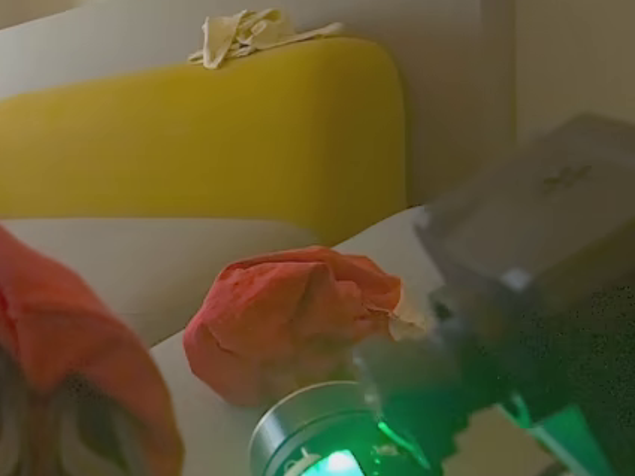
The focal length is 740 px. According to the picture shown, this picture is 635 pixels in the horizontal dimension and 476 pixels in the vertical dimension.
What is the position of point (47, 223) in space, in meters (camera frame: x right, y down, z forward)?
(-0.566, -0.037, 1.524)

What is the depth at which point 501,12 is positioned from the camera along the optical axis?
5.555ft

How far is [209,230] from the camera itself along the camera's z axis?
4.424 ft

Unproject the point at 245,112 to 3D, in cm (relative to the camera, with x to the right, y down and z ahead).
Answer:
(-13.6, -24.1, 146.2)

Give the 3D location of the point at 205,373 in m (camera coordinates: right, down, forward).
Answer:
(-0.085, 0.107, 0.584)

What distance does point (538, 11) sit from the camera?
179.6 centimetres

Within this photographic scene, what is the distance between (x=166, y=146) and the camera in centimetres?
155.8

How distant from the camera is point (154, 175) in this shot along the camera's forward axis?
1576mm

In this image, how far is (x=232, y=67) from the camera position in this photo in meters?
1.499

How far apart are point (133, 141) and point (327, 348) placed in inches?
43.10

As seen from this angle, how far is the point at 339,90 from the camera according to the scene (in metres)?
1.428

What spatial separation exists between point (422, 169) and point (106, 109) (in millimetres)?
674

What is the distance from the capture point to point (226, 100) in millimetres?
1483

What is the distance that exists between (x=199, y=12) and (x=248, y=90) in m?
0.452

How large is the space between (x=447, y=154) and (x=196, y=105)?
0.510 meters

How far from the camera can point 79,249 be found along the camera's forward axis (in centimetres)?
127.6

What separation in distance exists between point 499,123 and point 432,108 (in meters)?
0.145
